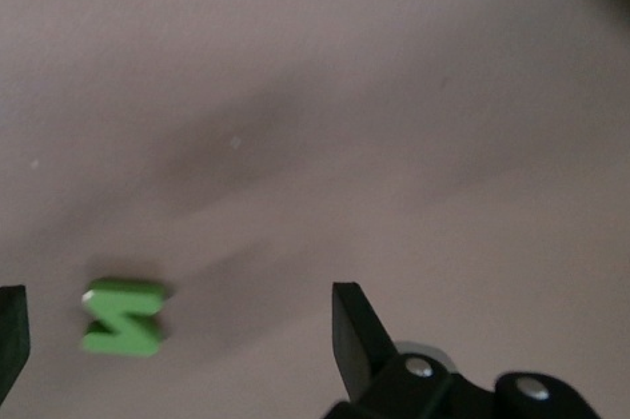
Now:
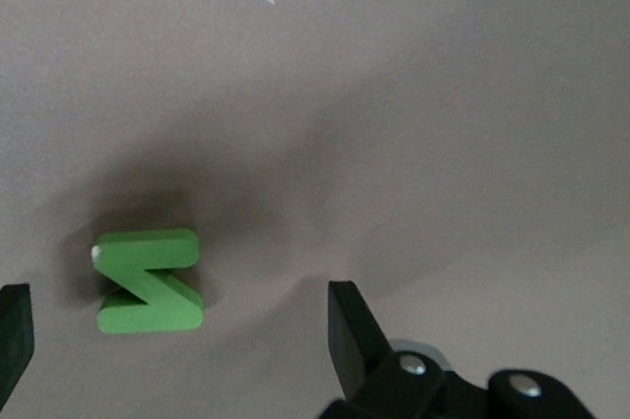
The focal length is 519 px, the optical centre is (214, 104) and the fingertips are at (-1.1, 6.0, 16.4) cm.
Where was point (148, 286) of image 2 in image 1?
[121, 324]
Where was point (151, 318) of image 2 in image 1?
[120, 345]
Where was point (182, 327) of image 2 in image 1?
[141, 355]
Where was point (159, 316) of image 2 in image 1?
[125, 345]
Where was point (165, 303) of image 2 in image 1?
[131, 337]
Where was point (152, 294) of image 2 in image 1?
[123, 330]
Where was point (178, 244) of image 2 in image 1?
[148, 298]
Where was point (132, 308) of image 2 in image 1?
[108, 337]
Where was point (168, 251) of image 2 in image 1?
[140, 303]
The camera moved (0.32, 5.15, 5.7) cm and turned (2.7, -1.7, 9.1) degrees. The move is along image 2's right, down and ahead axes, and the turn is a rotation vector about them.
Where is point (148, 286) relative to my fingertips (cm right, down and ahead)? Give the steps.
In image 1: (121, 324)
Lens distortion: small
With the camera's turn undone = (121, 324) rotated by (-2.7, 1.7, -9.1) degrees = (173, 363)
Shift in y = 363 - 286 = 77 px
Pixels from centre = 363 - 104 = 259 px
Depth = (focal length * move down - pixels from centre * move ahead) / shift = (519 * 5.15 - 259 * 5.7) / 77 = (2672.85 - 1476.3) / 77 = 1196.55 / 77 = 15.5 cm
Right of the camera = (x - centre x) * depth / focal length = (148 - 214) * 15.5 / 519 = -2.0 cm
Down from the camera = (y - centre y) * depth / focal length = (286 - 104) * 15.5 / 519 = 5.4 cm
From the fingertips = (right, down, depth) - fingertips = (-2.0, 5.4, 15.5) - (-1.1, 6.0, 16.4) = (-0.9, -0.6, -0.9) cm
Is that point where the fingertips would close? yes
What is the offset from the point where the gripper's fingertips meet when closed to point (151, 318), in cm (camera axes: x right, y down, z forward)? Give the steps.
In image 1: (120, 345)
Lens distortion: small
With the camera's turn undone = (120, 345) rotated by (-2.7, 1.7, -9.1) degrees = (176, 385)
Shift in y = 385 - 318 = 67 px
Pixels from centre = 385 - 104 = 281 px
Depth = (focal length * move down - pixels from centre * move ahead) / shift = (519 * 5.15 - 281 * 5.7) / 67 = (2672.85 - 1601.7) / 67 = 1071.15 / 67 = 16.0 cm
Right of the camera = (x - centre x) * depth / focal length = (151 - 214) * 16.0 / 519 = -1.9 cm
Down from the camera = (y - centre y) * depth / focal length = (318 - 104) * 16.0 / 519 = 6.6 cm
From the fingertips = (right, down, depth) - fingertips = (-1.9, 6.6, 16.0) - (-1.1, 6.0, 16.4) = (-0.8, 0.6, -0.4) cm
Is that point where the fingertips would close? yes
